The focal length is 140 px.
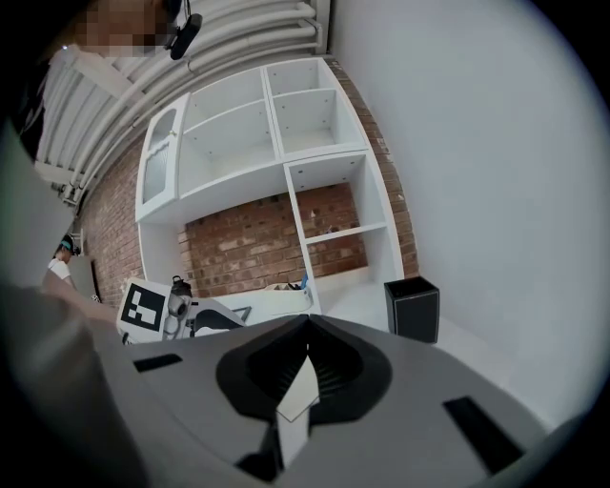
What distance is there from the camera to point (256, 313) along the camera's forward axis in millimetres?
558

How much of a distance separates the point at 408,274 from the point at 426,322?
0.62 m

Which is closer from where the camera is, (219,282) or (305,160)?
(305,160)

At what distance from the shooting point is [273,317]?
49.9cm

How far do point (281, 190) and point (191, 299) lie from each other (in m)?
0.54

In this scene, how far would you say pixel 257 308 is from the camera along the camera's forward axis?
610 mm

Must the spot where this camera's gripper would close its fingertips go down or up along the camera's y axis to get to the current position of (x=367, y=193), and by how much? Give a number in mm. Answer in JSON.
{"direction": "up", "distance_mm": 233}

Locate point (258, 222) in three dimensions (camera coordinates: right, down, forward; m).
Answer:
(-0.252, -0.113, 0.707)

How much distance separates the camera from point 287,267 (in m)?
0.71

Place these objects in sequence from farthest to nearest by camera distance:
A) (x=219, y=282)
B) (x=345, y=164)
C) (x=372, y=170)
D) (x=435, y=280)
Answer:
(x=219, y=282), (x=435, y=280), (x=345, y=164), (x=372, y=170)

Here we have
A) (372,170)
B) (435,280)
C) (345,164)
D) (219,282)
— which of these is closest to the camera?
(372,170)

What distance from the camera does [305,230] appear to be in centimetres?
71.1

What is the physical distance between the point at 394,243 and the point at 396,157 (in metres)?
0.58

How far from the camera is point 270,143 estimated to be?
0.64m

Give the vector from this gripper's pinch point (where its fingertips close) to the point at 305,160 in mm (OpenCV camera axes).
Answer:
(-2, -310, 297)

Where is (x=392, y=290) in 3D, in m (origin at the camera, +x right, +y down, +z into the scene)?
(0.184, 0.100, 0.283)

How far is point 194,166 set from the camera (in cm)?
50.2

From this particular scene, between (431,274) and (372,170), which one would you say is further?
(431,274)

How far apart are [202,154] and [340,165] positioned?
67.5cm

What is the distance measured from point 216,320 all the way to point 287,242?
0.52 meters

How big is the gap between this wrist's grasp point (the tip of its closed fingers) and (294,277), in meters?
0.62

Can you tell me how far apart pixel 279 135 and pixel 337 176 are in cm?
27.1

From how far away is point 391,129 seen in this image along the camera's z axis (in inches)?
23.55

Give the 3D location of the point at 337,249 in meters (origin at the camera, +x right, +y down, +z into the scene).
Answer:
(0.146, 0.023, 0.702)

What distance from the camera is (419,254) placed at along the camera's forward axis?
673 millimetres

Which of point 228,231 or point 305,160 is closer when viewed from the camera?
point 305,160

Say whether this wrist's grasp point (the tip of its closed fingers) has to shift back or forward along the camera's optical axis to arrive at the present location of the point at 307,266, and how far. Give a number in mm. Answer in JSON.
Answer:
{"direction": "forward", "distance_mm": 301}
